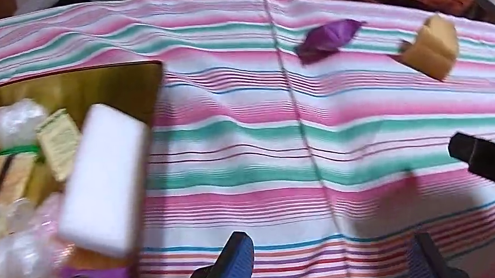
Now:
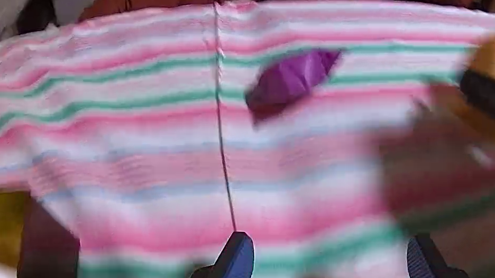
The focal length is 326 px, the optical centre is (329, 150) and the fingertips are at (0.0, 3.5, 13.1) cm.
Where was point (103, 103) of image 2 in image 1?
[188, 43]
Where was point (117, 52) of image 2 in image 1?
[192, 16]
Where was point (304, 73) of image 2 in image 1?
[339, 33]
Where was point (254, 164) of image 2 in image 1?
[306, 86]
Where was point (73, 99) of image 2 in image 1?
[161, 39]
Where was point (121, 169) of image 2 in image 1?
[213, 79]
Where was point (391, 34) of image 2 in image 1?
[395, 25]
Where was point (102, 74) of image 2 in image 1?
[182, 28]
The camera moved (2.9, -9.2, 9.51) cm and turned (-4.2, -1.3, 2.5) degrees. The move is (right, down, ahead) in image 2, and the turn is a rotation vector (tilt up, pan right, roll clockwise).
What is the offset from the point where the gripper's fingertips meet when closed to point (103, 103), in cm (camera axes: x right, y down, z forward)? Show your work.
Match in image 1: (188, 43)
Lens distortion: too large to triangulate
Estimated depth: about 20.8 cm
Right of the camera: about -17.7 cm
Down from the camera: about -3.6 cm
Offset = (right, down, depth) - fingertips = (-17.7, -3.6, 20.8) - (0.0, 3.5, 13.1) = (-17.7, -7.1, 7.7) cm
Between the fingers? no
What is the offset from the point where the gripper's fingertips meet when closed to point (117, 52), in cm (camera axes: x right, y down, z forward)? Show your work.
Match in image 1: (192, 16)
Lens distortion: too large to triangulate
Estimated depth: about 25.1 cm
Right of the camera: about -20.2 cm
Down from the camera: about -9.3 cm
Offset = (right, down, depth) - fingertips = (-20.2, -9.3, 25.1) - (0.0, 3.5, 13.1) = (-20.2, -12.8, 12.0) cm
Between the fingers? no
